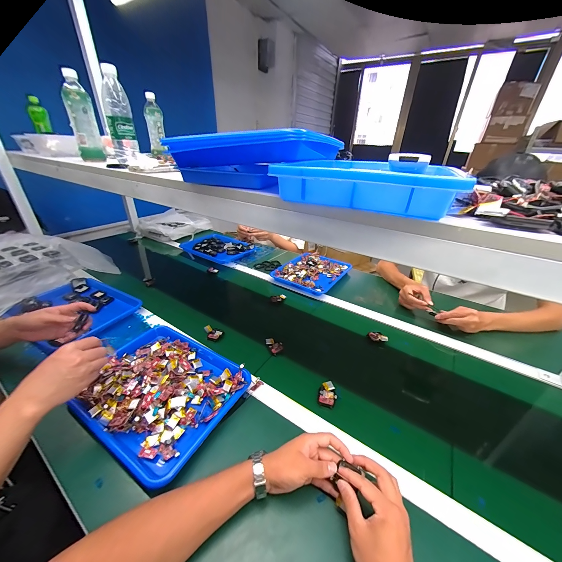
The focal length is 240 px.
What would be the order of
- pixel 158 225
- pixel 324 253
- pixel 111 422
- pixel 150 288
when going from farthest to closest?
pixel 324 253
pixel 158 225
pixel 150 288
pixel 111 422

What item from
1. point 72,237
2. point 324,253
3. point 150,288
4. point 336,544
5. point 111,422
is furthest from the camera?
point 324,253

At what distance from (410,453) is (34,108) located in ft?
5.102

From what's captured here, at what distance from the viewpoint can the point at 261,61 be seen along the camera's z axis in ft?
7.219

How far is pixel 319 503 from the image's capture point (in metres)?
0.372

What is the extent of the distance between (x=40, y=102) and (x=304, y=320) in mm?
1342

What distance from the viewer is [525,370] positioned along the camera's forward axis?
0.607 metres

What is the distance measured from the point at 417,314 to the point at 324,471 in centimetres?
62.5

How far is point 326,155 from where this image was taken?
55.1cm

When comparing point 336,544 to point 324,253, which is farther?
point 324,253

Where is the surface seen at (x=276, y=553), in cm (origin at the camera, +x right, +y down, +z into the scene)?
(-0.6, 36.7, 32.5)

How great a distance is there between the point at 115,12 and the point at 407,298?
5.577ft

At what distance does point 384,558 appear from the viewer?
10.86 inches

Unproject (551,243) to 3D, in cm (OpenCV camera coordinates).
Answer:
(24.2, -3.4, 21.7)

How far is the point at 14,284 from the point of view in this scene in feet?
2.373

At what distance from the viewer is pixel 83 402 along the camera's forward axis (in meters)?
0.464

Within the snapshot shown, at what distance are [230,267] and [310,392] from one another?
0.644m

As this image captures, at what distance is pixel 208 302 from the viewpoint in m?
2.032

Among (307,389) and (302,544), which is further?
(307,389)

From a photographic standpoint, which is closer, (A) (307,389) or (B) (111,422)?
(B) (111,422)

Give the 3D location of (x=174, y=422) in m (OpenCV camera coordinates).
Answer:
(-0.199, 0.264, 0.452)

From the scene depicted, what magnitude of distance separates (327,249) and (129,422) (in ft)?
7.396

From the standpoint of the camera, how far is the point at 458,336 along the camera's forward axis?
2.388 feet
